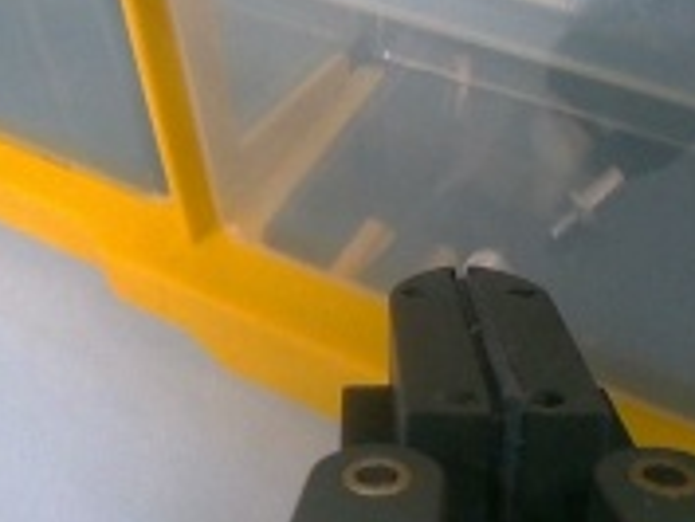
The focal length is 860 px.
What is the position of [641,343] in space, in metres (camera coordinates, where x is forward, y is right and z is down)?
(0.115, 0.040, 0.011)

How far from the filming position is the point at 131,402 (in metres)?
0.171

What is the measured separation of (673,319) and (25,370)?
127mm

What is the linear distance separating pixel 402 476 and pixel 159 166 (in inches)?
4.18

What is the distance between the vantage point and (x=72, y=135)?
0.565ft

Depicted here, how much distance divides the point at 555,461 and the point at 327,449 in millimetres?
88

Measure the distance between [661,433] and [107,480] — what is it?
9.9 cm

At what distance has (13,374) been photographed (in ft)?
0.581

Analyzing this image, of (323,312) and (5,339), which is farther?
(5,339)

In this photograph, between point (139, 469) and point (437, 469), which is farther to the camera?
point (139, 469)

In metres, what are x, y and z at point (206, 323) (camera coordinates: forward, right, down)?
(0.162, -0.026, 0.012)

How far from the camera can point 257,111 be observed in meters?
0.137

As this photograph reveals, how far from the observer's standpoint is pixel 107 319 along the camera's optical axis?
0.607ft

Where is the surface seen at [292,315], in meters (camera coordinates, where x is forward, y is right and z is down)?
(0.151, -0.009, 0.010)

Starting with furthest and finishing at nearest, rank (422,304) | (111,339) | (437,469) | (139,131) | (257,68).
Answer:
(111,339) > (139,131) > (257,68) > (422,304) > (437,469)

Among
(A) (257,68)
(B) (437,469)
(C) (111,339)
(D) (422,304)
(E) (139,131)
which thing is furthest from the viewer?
(C) (111,339)

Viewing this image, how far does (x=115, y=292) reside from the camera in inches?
6.87

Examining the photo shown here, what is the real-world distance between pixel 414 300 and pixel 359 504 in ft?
0.140

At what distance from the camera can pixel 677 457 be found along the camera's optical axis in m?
0.074

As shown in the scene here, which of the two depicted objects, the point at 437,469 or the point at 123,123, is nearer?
the point at 437,469

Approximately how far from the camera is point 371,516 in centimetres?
6.7

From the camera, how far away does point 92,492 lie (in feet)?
0.519
